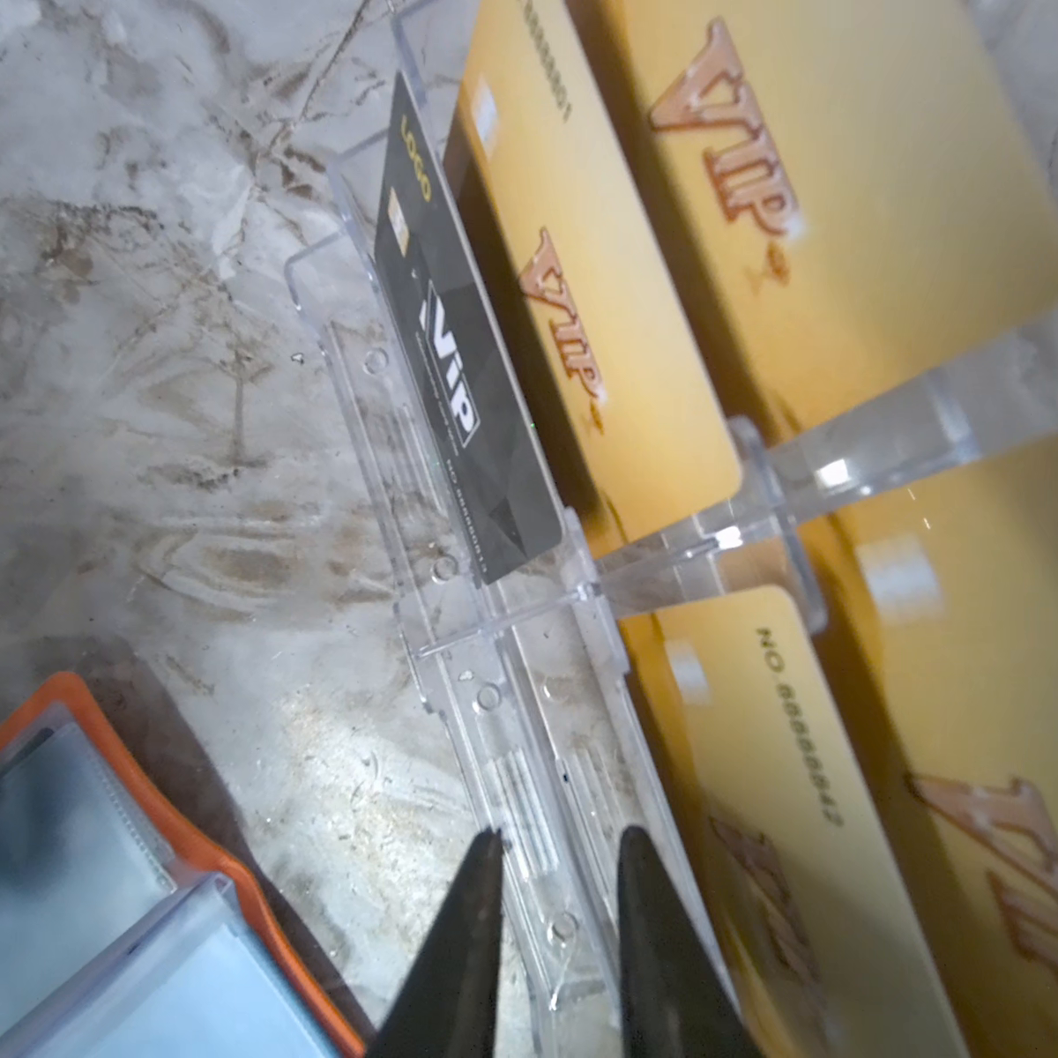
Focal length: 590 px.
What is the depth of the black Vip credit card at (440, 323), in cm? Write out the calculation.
Actual size ≈ 8.4 cm
Edge pixels: (385, 162), (523, 563)
Size in pixels = sqrt((523 - 385)^2 + (563 - 162)^2) = 424 px
Distance = focal length * actual size / size in pixels = 590 * 8.4 / 424 = 11.7 cm
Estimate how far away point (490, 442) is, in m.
0.116
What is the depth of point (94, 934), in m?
0.163
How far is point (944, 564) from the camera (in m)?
0.070
